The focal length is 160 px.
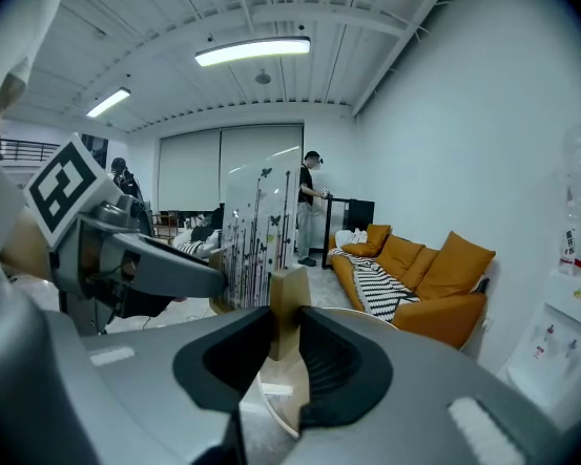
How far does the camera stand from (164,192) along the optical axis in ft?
9.69

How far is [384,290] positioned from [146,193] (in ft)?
14.66

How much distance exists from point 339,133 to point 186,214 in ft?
11.24

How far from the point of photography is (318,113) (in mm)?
2389

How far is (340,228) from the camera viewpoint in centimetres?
222.7

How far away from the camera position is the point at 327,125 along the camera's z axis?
95.41 inches

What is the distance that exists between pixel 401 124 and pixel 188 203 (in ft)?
12.47

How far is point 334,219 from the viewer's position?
2205mm

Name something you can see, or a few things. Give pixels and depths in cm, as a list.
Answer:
- orange sofa [424, 268]: 90.9 cm

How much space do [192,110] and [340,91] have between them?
2767 millimetres

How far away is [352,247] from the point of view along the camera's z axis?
1.72 metres

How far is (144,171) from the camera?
2.69 meters

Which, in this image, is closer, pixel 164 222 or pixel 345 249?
pixel 345 249

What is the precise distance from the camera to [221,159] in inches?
110.56

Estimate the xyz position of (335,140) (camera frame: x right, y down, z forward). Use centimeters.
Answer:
(78.8, -159.5, 246.0)

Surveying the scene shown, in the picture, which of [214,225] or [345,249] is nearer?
[345,249]

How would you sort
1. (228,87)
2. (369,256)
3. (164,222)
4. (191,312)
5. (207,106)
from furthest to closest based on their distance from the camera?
(164,222) → (207,106) → (228,87) → (369,256) → (191,312)

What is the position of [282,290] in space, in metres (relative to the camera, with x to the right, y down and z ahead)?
(-0.005, 0.038, 0.102)
